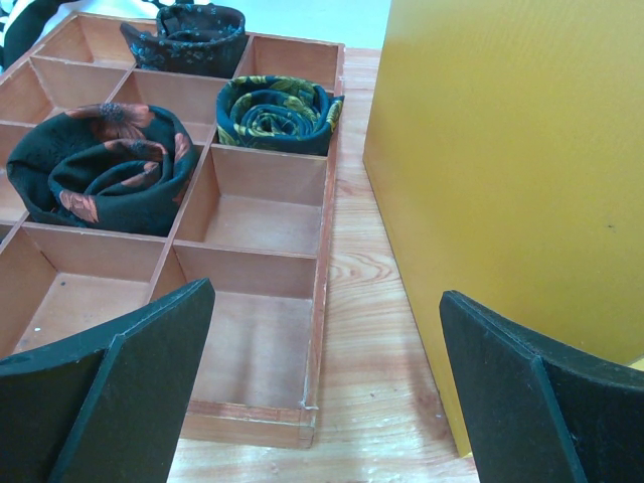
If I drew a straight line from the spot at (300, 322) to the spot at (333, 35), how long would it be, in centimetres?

38.0

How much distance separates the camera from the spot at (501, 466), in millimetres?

96

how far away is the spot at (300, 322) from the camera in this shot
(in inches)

9.6

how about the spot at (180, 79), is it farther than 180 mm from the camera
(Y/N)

Y

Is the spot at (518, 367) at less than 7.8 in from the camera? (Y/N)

Y

